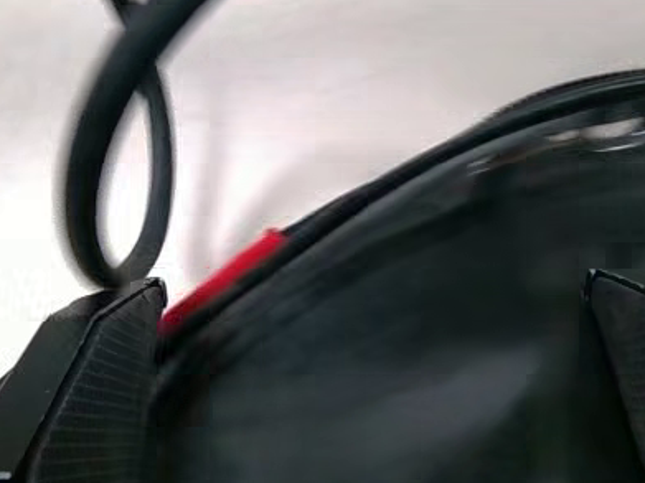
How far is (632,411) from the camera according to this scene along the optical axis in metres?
0.092

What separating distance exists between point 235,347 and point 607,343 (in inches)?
2.21

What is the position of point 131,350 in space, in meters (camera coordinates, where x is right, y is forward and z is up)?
(-0.025, 0.085, -0.014)

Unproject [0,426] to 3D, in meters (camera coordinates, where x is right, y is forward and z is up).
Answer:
(-0.031, 0.062, -0.018)

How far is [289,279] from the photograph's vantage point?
10.7cm

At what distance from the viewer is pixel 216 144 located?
0.188 m

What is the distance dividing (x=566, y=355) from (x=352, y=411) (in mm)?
35

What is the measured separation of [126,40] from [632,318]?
0.252 feet

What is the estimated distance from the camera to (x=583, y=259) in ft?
0.353

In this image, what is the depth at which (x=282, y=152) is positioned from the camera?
0.600 ft

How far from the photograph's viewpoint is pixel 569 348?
0.338 feet

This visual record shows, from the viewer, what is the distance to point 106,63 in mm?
75

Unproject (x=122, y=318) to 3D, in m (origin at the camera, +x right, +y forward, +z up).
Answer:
(-0.025, 0.082, -0.010)

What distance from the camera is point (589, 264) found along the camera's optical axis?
10.7cm

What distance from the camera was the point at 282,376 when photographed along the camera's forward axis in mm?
99
